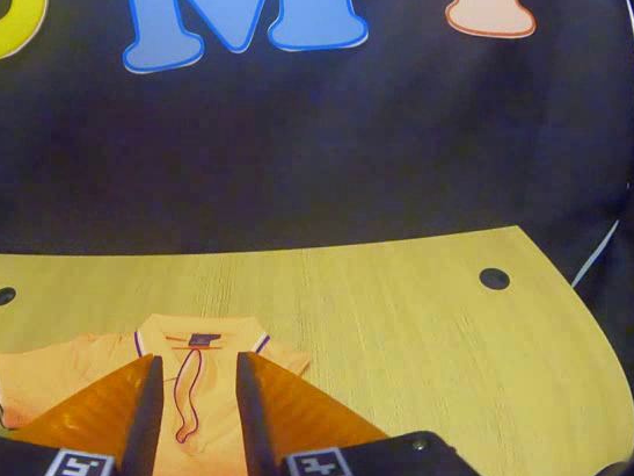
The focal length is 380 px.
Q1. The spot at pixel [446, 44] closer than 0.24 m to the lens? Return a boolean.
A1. False

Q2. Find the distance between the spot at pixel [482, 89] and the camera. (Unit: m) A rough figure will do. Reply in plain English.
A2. Close to 0.53 m.

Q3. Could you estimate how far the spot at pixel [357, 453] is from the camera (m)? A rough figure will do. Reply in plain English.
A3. Approximately 0.08 m.

